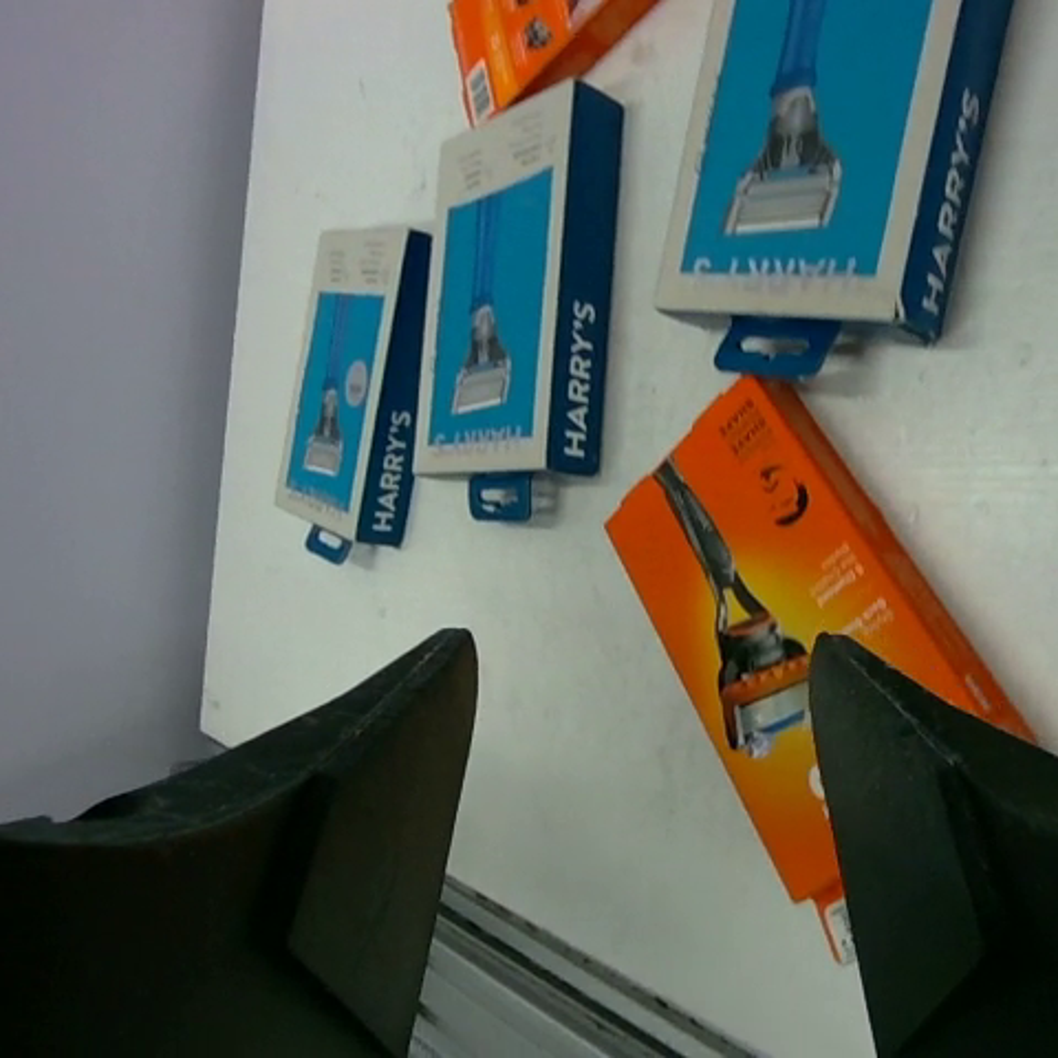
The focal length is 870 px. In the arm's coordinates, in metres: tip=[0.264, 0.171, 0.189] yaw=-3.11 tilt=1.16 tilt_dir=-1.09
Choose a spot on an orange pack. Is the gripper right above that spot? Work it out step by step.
Orange pack: pixel (752, 545)
Where the gripper would land: (1036, 628)
Offset right in the picture ≈ -0.095 m
Offset up in the picture ≈ 0.031 m
Picture right, in the arm's axes = (cos(yaw), sin(yaw)) = (cos(-3.11), sin(-3.11)) = (-1.000, -0.032)
Picture up, in the arm's axes = (-sin(yaw), cos(yaw)) = (0.032, -1.000)
Move = offset right * picture right + offset up * picture up = -0.095 * (-1.000, -0.032) + 0.031 * (0.032, -1.000) = (0.096, -0.028) m
Goal = tip + move = (0.264, 0.171) + (0.096, -0.028) = (0.360, 0.143) m
Distance to move = sqrt(0.096^2 + (-0.028)^2) = 0.100 m
Lined up (within 0.02 m)? 0.100 >= 0.02, so no
